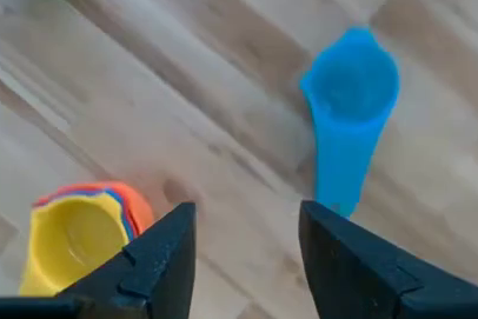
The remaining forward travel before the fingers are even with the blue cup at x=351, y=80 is 18 cm.
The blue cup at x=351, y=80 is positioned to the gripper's right.
